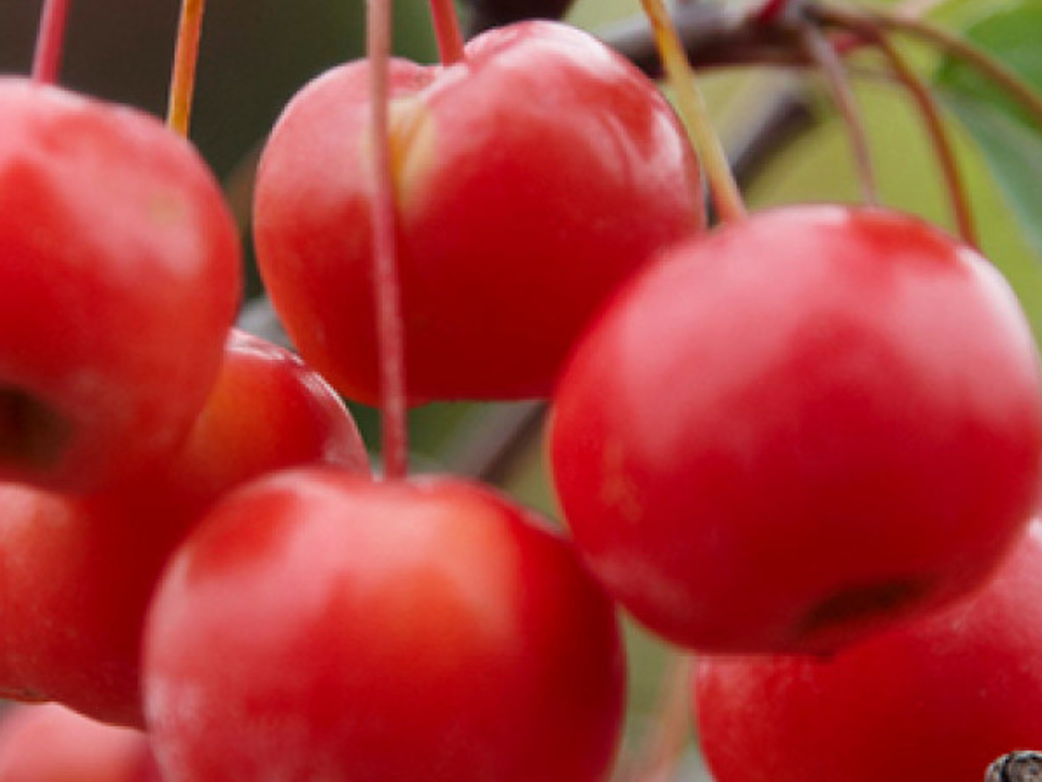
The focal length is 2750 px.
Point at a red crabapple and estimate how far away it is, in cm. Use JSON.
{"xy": [798, 428], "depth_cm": 11.7}
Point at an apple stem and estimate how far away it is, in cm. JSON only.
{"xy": [936, 140], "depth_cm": 16.0}
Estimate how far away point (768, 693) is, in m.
0.134
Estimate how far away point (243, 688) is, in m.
0.120
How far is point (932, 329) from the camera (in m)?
0.118
